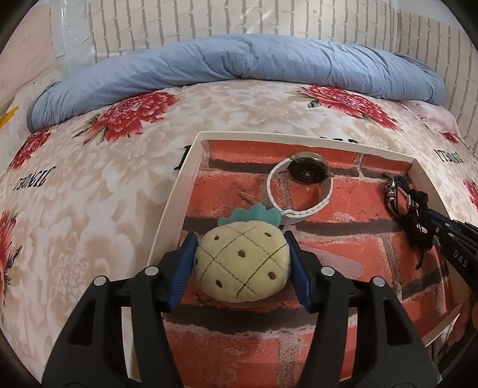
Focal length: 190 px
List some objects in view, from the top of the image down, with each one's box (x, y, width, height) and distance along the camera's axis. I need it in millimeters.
brick pattern tray: [165, 140, 291, 247]; 94 mm
white strap watch: [266, 152, 67, 73]; 170 mm

